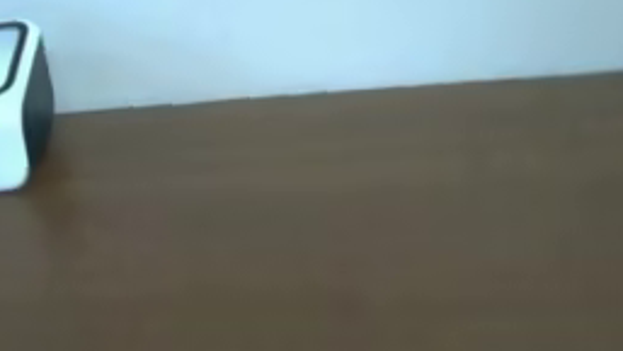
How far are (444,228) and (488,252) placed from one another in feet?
0.103

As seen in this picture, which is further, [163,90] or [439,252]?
[163,90]

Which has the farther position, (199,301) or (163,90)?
(163,90)

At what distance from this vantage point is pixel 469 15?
2.008ft

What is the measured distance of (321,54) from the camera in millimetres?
626

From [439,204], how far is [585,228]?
0.077 m

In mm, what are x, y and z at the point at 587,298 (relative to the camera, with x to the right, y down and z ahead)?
(127, 58, 399)

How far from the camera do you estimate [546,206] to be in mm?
471

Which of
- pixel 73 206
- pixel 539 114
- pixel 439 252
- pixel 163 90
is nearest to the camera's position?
pixel 439 252

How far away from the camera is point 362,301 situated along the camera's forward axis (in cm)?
40.3

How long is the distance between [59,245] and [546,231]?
276 mm

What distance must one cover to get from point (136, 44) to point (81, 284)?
258mm

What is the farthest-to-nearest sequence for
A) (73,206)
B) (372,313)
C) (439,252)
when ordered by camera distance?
(73,206)
(439,252)
(372,313)

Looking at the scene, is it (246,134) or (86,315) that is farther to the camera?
(246,134)

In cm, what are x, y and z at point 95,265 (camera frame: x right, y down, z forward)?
(-12.5, 5.2, 44.1)

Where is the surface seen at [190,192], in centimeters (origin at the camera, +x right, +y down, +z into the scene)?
(-8.0, 1.1, 50.9)

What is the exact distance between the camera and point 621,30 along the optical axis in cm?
61.8

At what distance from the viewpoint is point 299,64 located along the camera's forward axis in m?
0.631

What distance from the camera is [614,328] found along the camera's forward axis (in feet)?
1.246

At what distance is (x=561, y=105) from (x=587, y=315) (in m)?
0.231

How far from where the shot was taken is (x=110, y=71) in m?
0.632

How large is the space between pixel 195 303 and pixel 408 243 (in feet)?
0.402

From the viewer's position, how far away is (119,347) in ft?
1.242
